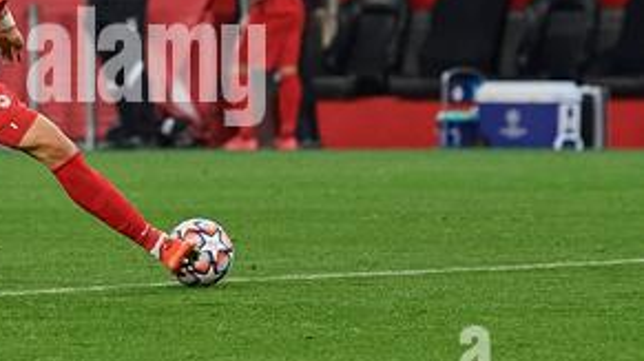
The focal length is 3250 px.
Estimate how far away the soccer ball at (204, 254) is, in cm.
1288.3
